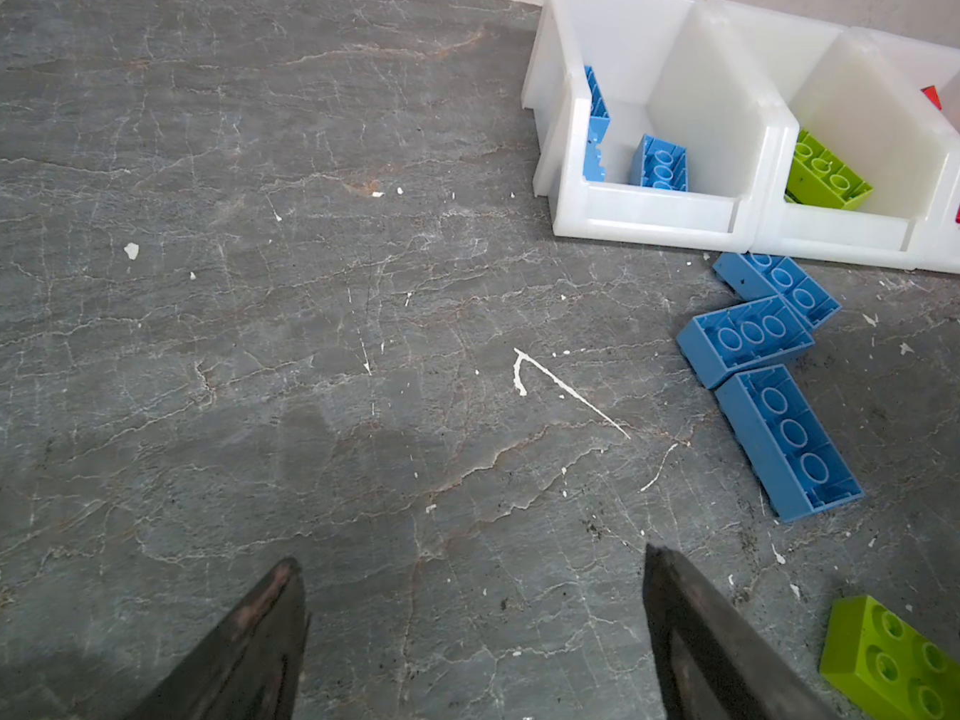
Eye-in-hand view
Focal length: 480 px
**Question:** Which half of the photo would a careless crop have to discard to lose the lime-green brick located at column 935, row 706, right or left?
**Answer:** right

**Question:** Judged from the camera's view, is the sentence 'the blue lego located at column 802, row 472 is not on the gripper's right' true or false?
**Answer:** false

